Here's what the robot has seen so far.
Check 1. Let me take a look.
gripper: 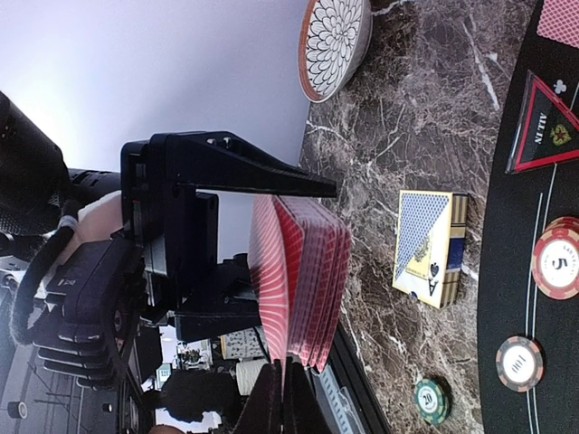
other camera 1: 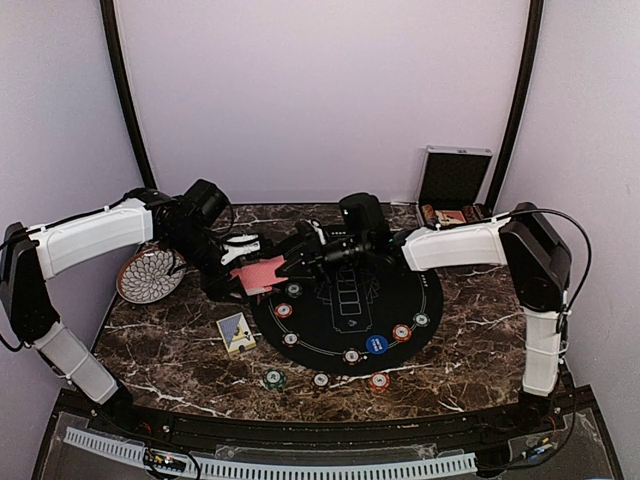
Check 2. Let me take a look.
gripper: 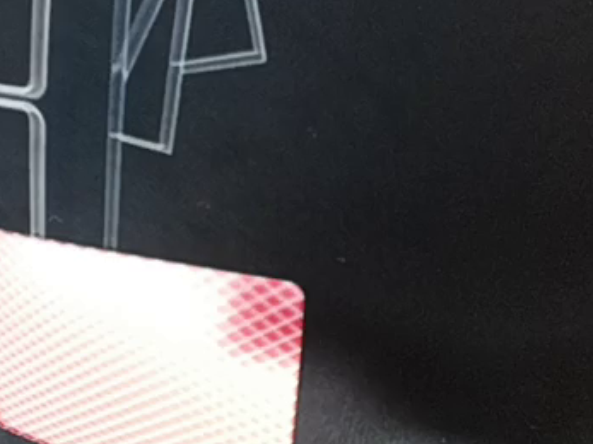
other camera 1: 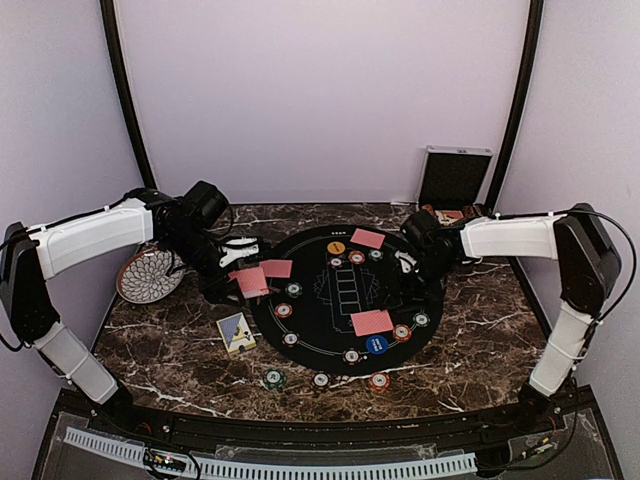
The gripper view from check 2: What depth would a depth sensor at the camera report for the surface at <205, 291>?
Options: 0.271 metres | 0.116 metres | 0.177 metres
0.116 metres
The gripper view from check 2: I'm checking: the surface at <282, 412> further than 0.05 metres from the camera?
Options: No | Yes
Yes
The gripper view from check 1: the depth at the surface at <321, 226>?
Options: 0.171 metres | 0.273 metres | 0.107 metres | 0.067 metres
0.107 metres
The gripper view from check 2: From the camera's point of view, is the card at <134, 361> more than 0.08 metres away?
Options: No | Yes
Yes
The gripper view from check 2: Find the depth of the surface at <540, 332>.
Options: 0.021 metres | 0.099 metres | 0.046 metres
0.099 metres
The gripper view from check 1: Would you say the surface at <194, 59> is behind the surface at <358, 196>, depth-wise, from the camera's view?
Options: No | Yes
Yes
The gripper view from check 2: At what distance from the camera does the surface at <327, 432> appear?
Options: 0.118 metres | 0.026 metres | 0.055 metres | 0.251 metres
0.118 metres
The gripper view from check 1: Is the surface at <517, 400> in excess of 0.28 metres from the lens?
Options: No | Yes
No
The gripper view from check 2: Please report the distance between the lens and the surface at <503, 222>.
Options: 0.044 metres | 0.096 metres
0.096 metres
